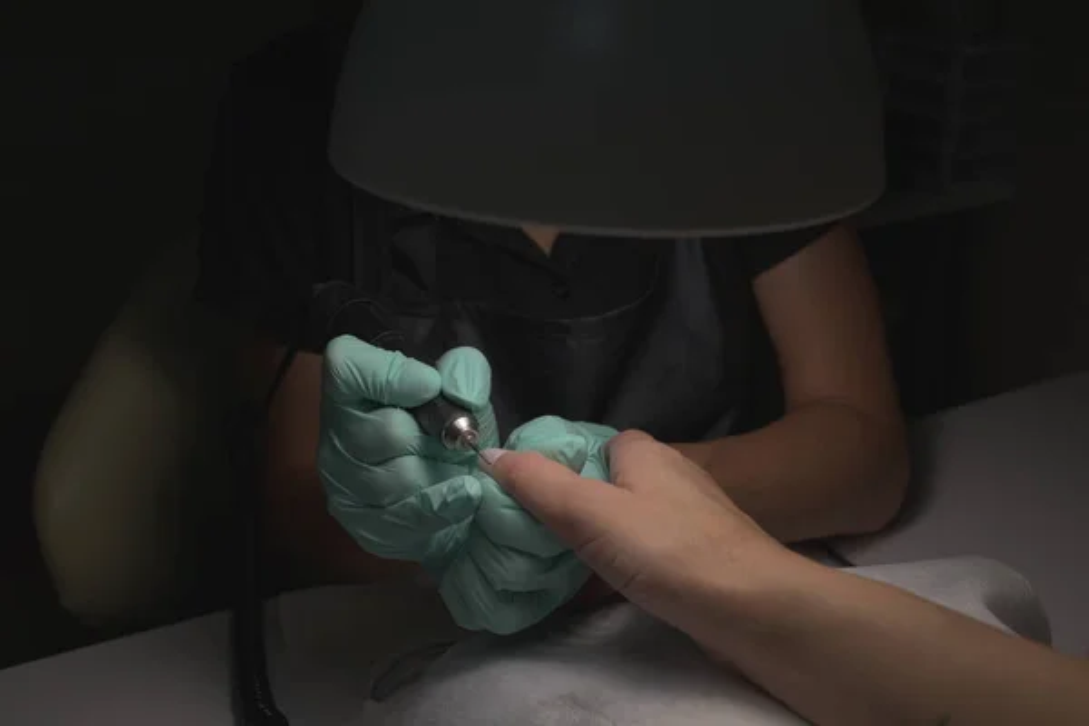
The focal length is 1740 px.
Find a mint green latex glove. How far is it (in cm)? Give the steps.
Location: (398, 451)
Edge pixels: (383, 351), (418, 561)
Span in pixels = √((418 − 383)² + (561 − 351)²) = 213 px
Physical span ≈ 12.4 cm
Distance from the camera = focal length × physical span ÷ span in pixels = 1740 × 12.4 ÷ 213 = 101.3 cm
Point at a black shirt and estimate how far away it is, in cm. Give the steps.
Location: (318, 222)
Edge pixels: (209, 173), (743, 298)
Span in pixels = √((743 − 209)² + (298 − 173)²) = 548 px
Physical span ≈ 39.1 cm
Distance from the camera = focal length × physical span ÷ span in pixels = 1740 × 39.1 ÷ 548 = 124.1 cm
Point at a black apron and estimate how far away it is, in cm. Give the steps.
Location: (572, 356)
Edge pixels: (354, 276), (743, 392)
Span in pixels = √((743 − 354)² + (392 − 276)²) = 406 px
Physical span ≈ 30.0 cm
Distance from the camera = focal length × physical span ÷ span in pixels = 1740 × 30.0 ÷ 406 = 128.6 cm
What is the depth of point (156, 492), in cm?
125.4
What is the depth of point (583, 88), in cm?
76.3
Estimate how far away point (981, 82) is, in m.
1.602
